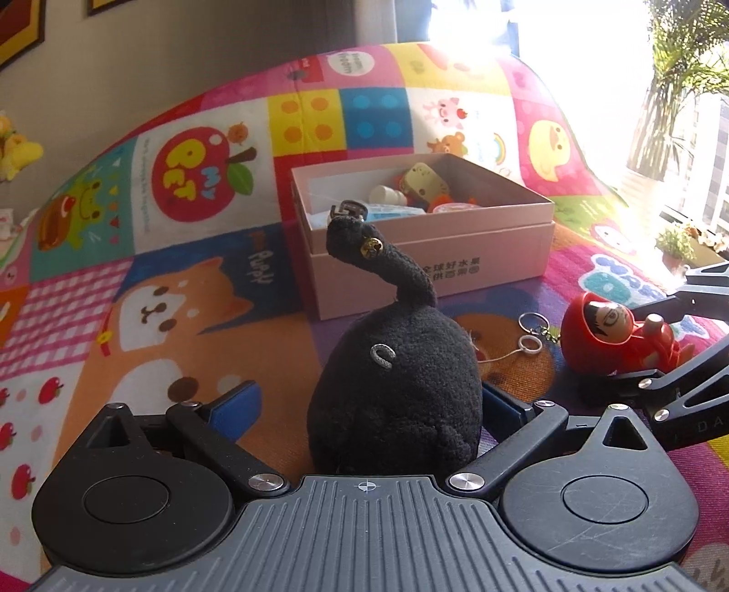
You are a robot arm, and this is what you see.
Question: What is the distance between the point at (x=476, y=148) and the point at (x=429, y=410), measured point to point, in inches?
Answer: 19 inches

Question: Which sits further from the lens, the point at (x=109, y=160) or the point at (x=320, y=430)?
Answer: the point at (x=109, y=160)

Question: Tell me how far into the scene the point at (x=136, y=362) sits, measured from the camera. Use inches.
Answer: 8 inches

Question: Would you say the point at (x=447, y=74) sits under 10 inches away from the camera? Write 1 for yes and 0 for no.
Answer: 0

Question: Which has the larger depth value, the point at (x=429, y=410) or the point at (x=123, y=63)?
Answer: the point at (x=123, y=63)

